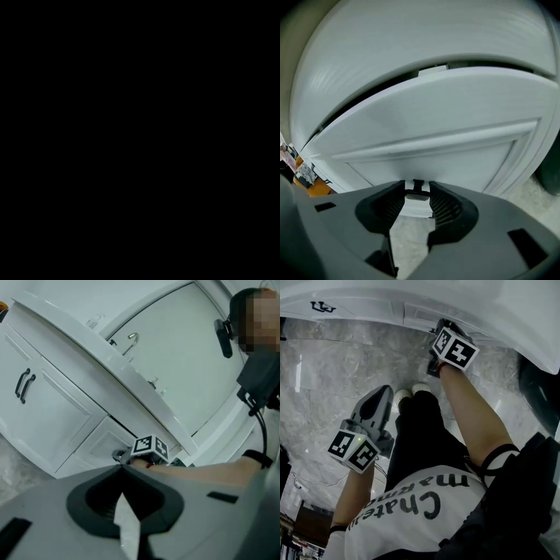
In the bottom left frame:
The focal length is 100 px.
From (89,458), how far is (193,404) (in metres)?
1.234

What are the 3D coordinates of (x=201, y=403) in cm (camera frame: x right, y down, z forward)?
(81.4, -21.0, 117.7)

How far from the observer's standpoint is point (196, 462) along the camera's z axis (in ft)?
5.304

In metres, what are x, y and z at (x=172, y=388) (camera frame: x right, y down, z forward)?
(0.358, -0.335, 1.012)

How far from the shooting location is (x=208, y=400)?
1186mm

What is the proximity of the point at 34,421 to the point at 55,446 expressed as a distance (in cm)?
13.2

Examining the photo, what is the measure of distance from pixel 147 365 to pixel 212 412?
115.0cm

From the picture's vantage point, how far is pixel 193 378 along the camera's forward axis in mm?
1014

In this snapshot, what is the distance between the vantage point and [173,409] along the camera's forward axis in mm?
1121

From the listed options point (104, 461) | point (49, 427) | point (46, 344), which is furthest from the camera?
point (104, 461)

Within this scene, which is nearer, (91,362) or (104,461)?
(91,362)

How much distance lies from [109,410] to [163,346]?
931 mm

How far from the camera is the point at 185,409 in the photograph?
115.7 centimetres

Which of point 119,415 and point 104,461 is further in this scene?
point 104,461

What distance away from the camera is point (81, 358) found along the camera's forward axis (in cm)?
20.9

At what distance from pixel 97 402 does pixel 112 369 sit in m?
0.112

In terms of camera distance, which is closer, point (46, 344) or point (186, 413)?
point (46, 344)

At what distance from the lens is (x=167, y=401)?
1.061 m

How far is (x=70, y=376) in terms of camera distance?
0.220 meters

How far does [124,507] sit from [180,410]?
44.38 inches

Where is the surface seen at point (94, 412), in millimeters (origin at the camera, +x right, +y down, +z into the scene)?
(-143, -24, 277)

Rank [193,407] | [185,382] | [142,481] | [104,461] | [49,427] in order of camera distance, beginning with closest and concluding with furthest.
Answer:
[142,481] < [49,427] < [104,461] < [185,382] < [193,407]

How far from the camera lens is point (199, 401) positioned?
1158mm
